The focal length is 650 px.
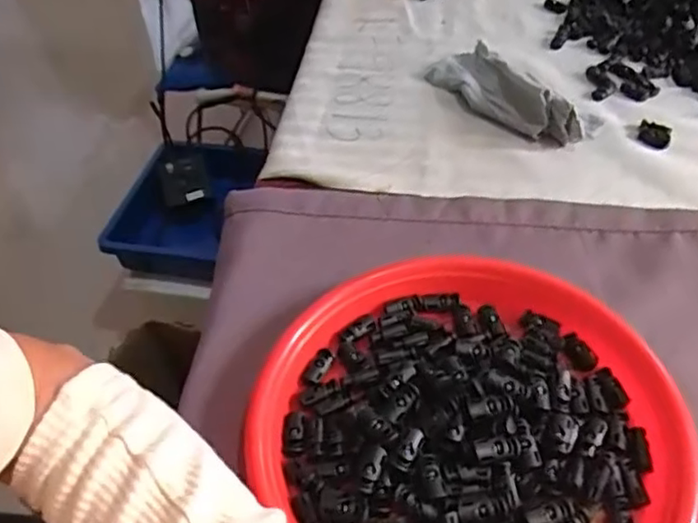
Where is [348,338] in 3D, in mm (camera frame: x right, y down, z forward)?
(0, 54, 458)

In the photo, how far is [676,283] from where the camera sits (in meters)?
0.476

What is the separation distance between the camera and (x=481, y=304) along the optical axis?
0.471 meters

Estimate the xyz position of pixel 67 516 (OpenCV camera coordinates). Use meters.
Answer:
(-0.118, 0.107, 0.275)

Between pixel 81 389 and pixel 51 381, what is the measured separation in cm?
1.3

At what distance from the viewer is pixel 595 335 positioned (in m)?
0.439

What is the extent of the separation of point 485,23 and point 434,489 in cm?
57.3

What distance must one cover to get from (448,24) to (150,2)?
213.3cm

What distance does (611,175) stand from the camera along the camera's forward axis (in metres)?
0.575

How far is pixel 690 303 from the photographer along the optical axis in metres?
0.465

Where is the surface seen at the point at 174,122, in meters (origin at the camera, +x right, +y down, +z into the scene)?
(-0.340, -0.271, 1.273)

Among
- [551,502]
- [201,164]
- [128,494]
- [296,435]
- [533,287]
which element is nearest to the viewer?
[128,494]

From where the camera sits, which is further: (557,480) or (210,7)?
(210,7)

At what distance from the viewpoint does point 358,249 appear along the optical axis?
53.7 cm

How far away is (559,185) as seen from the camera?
575mm

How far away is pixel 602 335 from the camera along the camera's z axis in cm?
43.7

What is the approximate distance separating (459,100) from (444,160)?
0.096 meters

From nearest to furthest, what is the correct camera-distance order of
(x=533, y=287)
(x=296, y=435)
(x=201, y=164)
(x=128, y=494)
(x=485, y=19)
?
(x=128, y=494)
(x=296, y=435)
(x=533, y=287)
(x=485, y=19)
(x=201, y=164)

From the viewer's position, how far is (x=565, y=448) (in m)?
0.386

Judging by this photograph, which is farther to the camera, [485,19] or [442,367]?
[485,19]

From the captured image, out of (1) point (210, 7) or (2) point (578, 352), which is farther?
(1) point (210, 7)

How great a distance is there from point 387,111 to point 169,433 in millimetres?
454

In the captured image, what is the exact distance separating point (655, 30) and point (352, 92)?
0.333 m
